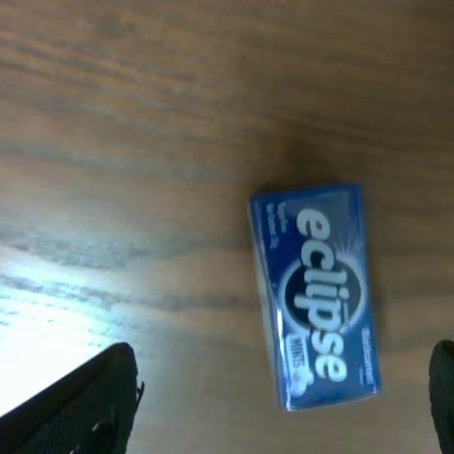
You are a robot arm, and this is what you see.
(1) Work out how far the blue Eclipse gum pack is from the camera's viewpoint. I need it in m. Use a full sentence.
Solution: The blue Eclipse gum pack lies at roughly 0.137m from the camera.
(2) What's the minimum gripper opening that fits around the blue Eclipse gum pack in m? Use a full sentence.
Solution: The real width of the blue Eclipse gum pack is roughly 0.037m.
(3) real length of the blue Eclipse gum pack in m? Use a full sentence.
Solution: The estimate for the length of the blue Eclipse gum pack is 0.077m.
